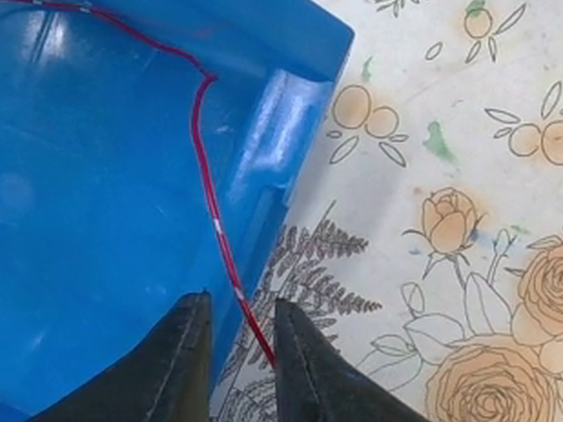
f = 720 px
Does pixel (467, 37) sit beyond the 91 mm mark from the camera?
yes

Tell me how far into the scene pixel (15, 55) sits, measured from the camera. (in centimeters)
about 21.5 cm

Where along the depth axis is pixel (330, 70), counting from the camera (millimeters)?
about 156 mm

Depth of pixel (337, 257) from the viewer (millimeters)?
about 217 mm

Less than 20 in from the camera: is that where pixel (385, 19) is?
yes

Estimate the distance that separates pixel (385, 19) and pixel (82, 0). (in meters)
about 0.089 m

